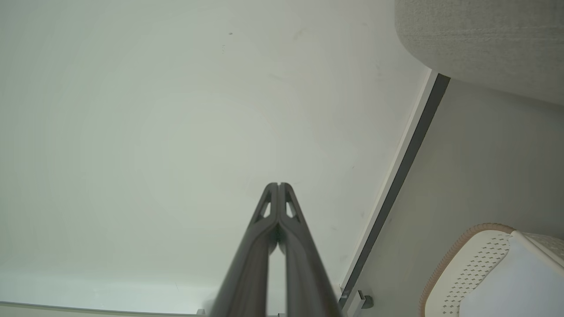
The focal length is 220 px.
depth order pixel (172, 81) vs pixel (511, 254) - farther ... Pixel (172, 81).
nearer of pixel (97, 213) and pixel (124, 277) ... Pixel (97, 213).
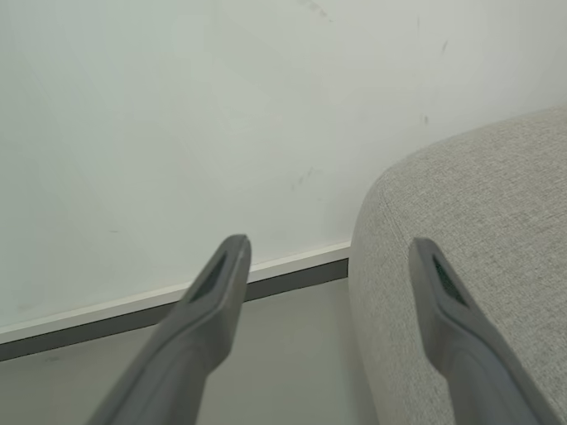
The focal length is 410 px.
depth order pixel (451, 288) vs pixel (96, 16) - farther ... Pixel (96, 16).
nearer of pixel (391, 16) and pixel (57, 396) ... Pixel (391, 16).
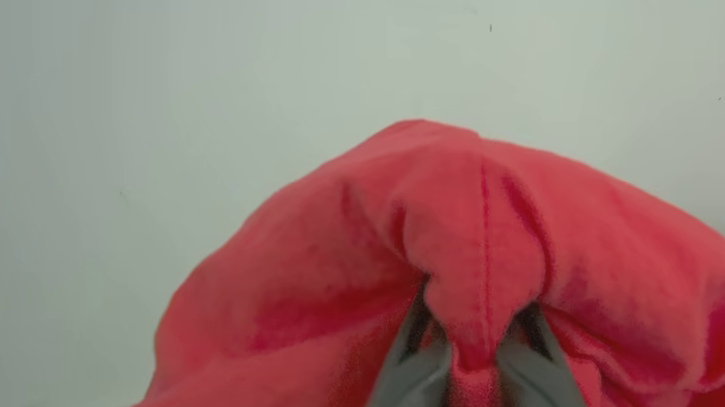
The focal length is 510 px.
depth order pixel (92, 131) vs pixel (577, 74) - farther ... Pixel (577, 74).
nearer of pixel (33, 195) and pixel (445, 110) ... Pixel (33, 195).
